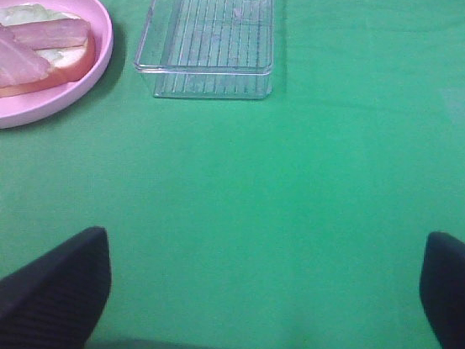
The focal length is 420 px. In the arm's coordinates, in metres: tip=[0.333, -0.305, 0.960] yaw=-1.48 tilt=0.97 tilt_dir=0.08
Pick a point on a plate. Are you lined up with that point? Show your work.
Plate: pixel (25, 108)
Spot straight below the gripper: below the picture
Gap right in the picture ≈ -0.209 m
Gap up in the picture ≈ 0.208 m
Picture right, in the arm's axes = (cos(yaw), sin(yaw)) = (cos(-1.48), sin(-1.48)) = (0.091, -0.996)
Picture up, in the arm's axes = (-sin(yaw), cos(yaw)) = (0.996, 0.091)
Move = gap right × picture right + gap up × picture up = -0.209 × (0.091, -0.996) + 0.208 × (0.996, 0.091) = (0.188, 0.227) m
Target = tip + move = (0.333, -0.305) + (0.188, 0.227) = (0.521, -0.078) m
Distance to move = √(0.188² + 0.227²) = 0.295 m
Lined up (within 0.02 m)? 0.295 ≥ 0.02, so no
